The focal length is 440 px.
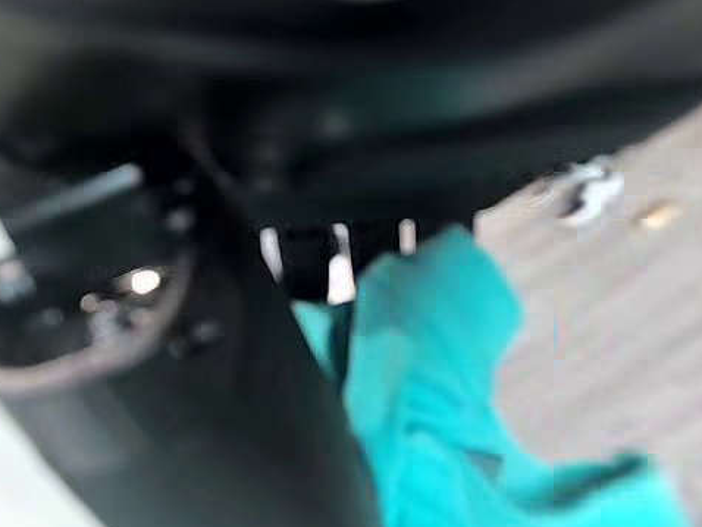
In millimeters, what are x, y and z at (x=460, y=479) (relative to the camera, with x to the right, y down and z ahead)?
(24, 48, 98)

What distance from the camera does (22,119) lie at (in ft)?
0.172

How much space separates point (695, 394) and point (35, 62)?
3.509 feet

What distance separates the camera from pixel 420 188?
6.7 cm

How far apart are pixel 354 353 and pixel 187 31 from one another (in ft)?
0.245

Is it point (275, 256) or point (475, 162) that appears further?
point (275, 256)

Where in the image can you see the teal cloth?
[482,448]

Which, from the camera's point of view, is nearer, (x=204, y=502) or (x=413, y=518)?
(x=204, y=502)

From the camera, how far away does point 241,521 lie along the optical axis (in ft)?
0.189

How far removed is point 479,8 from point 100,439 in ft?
0.196

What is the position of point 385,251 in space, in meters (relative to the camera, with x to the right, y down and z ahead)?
(0.010, -0.003, 0.127)

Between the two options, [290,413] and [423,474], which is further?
[423,474]

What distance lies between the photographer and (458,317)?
110mm

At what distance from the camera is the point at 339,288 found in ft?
0.440

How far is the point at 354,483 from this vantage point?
0.073 meters

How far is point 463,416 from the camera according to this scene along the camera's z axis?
0.333 feet

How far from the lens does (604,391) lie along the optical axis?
0.933m

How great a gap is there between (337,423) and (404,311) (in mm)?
41
